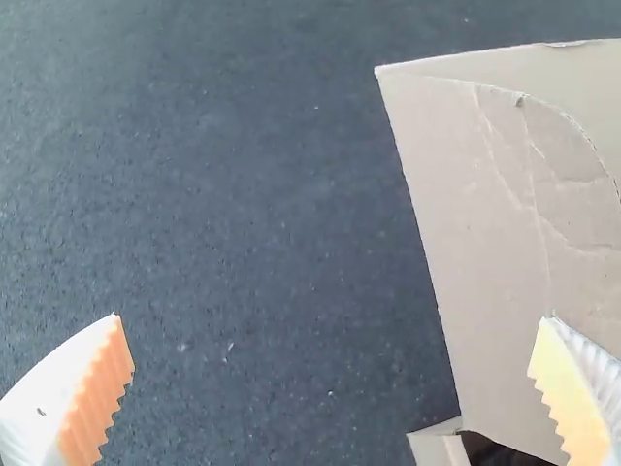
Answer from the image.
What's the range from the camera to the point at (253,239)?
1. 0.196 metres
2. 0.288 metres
2

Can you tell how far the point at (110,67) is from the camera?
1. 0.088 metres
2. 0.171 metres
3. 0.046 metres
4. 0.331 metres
4

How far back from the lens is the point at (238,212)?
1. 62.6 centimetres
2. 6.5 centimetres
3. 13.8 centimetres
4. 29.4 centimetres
4

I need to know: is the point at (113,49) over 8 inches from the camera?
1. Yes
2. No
1

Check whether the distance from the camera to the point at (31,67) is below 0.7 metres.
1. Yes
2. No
1

